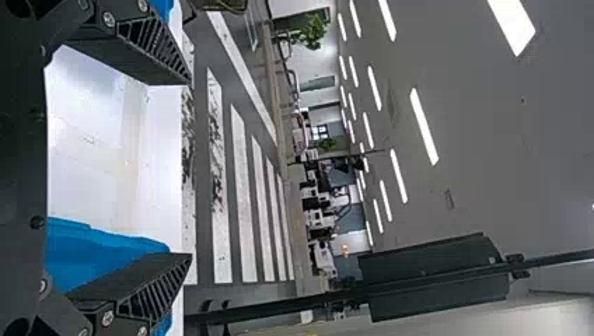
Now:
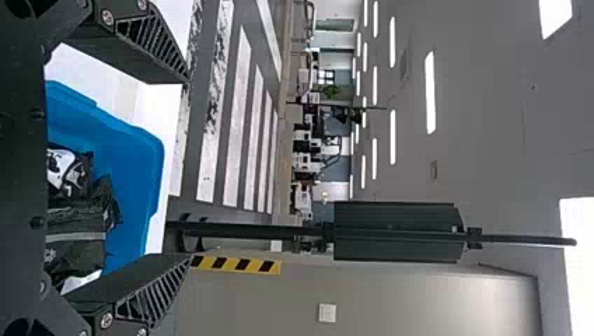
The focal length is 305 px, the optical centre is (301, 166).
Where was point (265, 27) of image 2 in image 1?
[253, 100]
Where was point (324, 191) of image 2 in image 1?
[343, 243]
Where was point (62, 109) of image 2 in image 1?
[53, 241]
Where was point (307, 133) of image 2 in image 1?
[313, 189]
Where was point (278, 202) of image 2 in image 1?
[298, 265]
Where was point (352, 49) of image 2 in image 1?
[338, 102]
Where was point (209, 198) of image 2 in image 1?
[227, 278]
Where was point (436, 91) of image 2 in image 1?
[429, 123]
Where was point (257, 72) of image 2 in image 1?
[253, 141]
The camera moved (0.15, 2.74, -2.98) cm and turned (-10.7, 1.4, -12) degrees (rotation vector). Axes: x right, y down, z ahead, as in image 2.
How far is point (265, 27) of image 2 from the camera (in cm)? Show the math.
In image 1: (253, 100)
Lens distortion: small
Without the rotation = (253, 100) rotated by (10.7, -1.4, 12) degrees = (264, 27)
Shift in x = 264 - 265 = -1 px, too small to triangulate
Depth: about 517.3 cm
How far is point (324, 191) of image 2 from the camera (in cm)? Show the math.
In image 1: (343, 243)
Lens distortion: small
Without the rotation = (343, 243) rotated by (10.7, -1.4, 12) degrees = (324, 191)
Shift in x = 324 - 324 = 0 px, too small to triangulate
Depth: about 881.7 cm
